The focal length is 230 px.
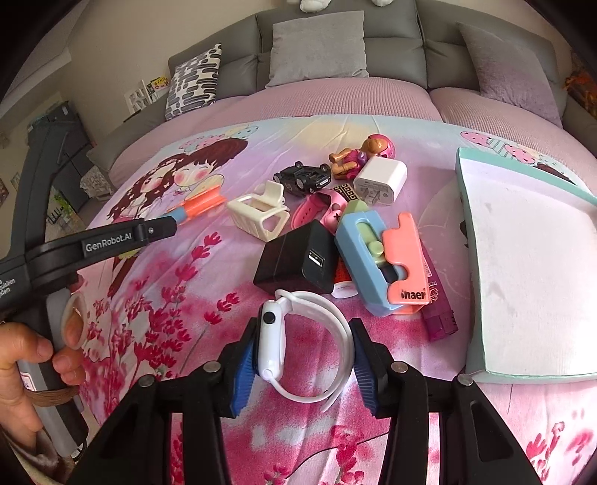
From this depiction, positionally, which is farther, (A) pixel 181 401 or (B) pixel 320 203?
(B) pixel 320 203

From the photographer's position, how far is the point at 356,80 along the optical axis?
564 mm

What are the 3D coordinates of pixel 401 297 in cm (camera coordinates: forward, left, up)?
(12.0, -5.5, -1.9)

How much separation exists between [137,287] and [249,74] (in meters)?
1.166

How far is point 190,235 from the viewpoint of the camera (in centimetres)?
23.7

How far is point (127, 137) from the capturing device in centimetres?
95.2

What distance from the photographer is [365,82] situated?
538mm

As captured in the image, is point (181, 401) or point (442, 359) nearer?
point (181, 401)

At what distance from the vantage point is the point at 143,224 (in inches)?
4.63

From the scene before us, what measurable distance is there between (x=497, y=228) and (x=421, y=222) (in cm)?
8.1

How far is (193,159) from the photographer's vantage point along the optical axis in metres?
0.368

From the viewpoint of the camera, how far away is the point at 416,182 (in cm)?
21.2

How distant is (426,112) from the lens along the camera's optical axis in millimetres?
380

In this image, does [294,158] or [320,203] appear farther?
[294,158]

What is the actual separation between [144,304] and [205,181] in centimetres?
20.3

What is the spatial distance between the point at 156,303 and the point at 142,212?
0.729ft

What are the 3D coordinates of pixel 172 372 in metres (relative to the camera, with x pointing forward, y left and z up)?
(0.141, 0.099, -0.083)
